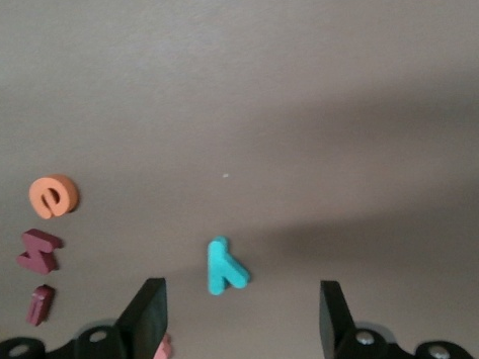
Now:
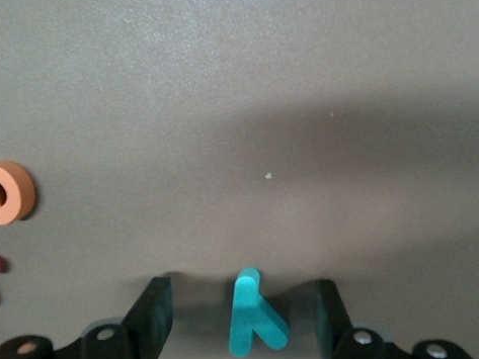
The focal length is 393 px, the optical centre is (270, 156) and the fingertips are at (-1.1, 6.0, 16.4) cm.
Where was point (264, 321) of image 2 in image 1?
[231, 270]
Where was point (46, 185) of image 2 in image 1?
[85, 188]
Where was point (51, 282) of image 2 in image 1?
[91, 253]
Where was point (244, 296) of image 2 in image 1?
[216, 256]
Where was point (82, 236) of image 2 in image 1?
[110, 221]
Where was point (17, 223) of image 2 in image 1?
[67, 215]
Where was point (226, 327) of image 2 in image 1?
[205, 274]
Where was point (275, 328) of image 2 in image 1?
[239, 274]
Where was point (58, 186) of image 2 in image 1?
[93, 188]
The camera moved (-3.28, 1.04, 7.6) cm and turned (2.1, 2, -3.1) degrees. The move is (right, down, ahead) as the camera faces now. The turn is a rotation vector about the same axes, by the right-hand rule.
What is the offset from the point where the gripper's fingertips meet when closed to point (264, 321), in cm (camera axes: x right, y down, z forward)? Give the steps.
In image 1: (231, 270)
Lens distortion: small
Without the rotation = (231, 270) rotated by (-2.1, -2, 3.1) degrees = (210, 284)
Disparity in x = 210 - 264 = -54 px
Pixels from centre = 210 - 270 = -60 px
Depth = (focal length * move right - pixels from centre * move ahead) / disparity = (393 * (-3.28) - (-60) * 7.6) / (-54) = (-1289.04 - (-456)) / (-54) = -833.04 / (-54) = 15.4 cm
Right of the camera = (x - centre x) * depth / focal length = (264 - 270) * 15.4 / 393 = -0.2 cm
Down from the camera = (y - centre y) * depth / focal length = (321 - 156) * 15.4 / 393 = 6.5 cm
From the fingertips = (right, down, depth) - fingertips = (-0.2, 6.5, 15.4) - (-1.1, 6.0, 16.4) = (0.9, 0.5, -1.0) cm
Is that point where the fingertips would close? yes
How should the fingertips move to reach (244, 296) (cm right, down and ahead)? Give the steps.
In image 1: (216, 256)
Lens distortion: small
Without the rotation = (216, 256) rotated by (-2.1, -2, 3.1) degrees = (196, 269)
Disparity in x = 196 - 244 = -48 px
Pixels from centre = 196 - 270 = -74 px
Depth = (focal length * move right - pixels from centre * move ahead) / disparity = (393 * (-3.28) - (-74) * 7.6) / (-48) = (-1289.04 - (-562.4)) / (-48) = -726.64 / (-48) = 15.1 cm
Right of the camera = (x - centre x) * depth / focal length = (244 - 270) * 15.1 / 393 = -1.0 cm
Down from the camera = (y - centre y) * depth / focal length = (296 - 156) * 15.1 / 393 = 5.4 cm
From the fingertips = (right, down, depth) - fingertips = (-1.0, 5.4, 15.1) - (-1.1, 6.0, 16.4) = (0.1, -0.6, -1.3) cm
Is that point where the fingertips would close? yes
